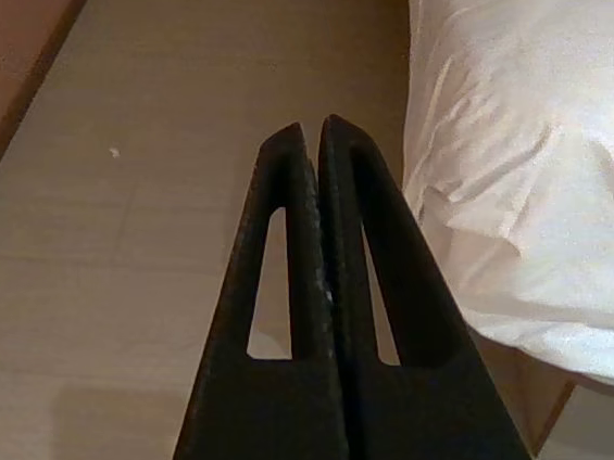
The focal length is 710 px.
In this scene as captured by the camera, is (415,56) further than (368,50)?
No

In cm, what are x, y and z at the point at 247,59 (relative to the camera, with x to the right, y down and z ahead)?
(-13.0, -36.6, 148.2)

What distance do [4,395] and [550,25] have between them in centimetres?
82.0

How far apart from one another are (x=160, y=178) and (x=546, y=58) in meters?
0.818

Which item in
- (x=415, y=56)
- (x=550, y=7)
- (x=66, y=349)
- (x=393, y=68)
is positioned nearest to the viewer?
(x=550, y=7)

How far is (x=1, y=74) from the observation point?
1.234 meters

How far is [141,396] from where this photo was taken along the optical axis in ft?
3.154

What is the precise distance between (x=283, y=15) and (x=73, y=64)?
1.592 feet

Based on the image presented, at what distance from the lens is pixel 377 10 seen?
162.3 centimetres

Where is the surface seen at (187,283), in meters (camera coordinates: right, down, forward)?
(-0.187, 0.082, 1.091)

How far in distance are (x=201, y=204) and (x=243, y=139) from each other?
18.0 centimetres

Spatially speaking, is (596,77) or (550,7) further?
(550,7)

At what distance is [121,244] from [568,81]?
2.594 feet

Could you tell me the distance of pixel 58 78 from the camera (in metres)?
1.419

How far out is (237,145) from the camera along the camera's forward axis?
1.299m

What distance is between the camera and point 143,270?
1.104 metres

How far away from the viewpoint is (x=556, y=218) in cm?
55.8

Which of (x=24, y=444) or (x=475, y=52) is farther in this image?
(x=24, y=444)

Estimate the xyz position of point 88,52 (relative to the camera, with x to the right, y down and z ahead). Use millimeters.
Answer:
(-478, -388, 1487)

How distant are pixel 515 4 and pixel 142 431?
68.5 centimetres

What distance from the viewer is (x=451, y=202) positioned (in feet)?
1.921

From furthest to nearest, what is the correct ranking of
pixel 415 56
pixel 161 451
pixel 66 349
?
pixel 66 349 → pixel 161 451 → pixel 415 56

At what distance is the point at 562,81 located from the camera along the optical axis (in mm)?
537
